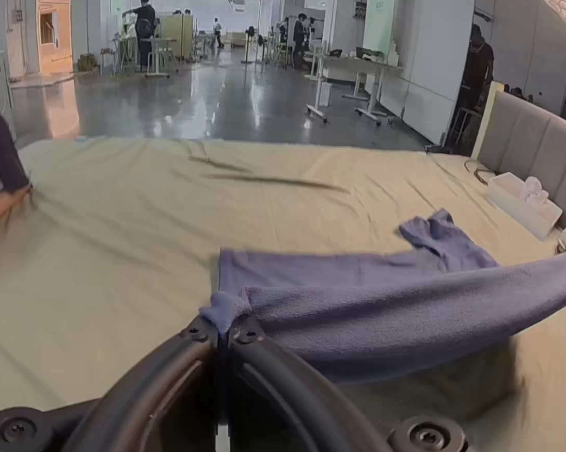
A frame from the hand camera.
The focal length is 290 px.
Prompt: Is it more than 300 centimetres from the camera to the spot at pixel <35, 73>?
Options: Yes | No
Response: Yes

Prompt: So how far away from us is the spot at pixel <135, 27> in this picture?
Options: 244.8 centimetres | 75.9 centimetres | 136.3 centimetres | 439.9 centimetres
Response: 439.9 centimetres

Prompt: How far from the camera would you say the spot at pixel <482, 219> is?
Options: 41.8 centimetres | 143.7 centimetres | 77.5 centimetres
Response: 77.5 centimetres

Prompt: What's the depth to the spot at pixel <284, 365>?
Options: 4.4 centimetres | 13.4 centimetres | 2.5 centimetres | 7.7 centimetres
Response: 7.7 centimetres

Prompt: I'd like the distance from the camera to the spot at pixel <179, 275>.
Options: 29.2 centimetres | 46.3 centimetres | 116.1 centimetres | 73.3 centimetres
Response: 46.3 centimetres

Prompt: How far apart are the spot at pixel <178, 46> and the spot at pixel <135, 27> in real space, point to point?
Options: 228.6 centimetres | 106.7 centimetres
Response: 106.7 centimetres

